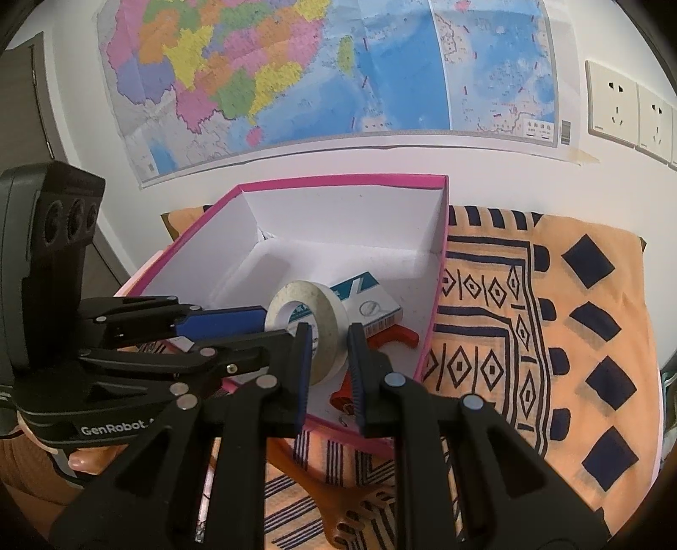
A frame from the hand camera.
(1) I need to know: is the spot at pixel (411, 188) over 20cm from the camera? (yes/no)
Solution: yes
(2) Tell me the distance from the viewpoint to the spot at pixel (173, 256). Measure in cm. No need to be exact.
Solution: 28cm
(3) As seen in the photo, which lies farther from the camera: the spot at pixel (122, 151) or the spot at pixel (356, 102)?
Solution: the spot at pixel (122, 151)
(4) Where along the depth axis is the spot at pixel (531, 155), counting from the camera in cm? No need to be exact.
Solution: 21cm
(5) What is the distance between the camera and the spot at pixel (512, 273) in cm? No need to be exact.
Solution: 25cm
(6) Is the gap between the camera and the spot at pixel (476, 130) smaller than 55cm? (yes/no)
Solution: yes
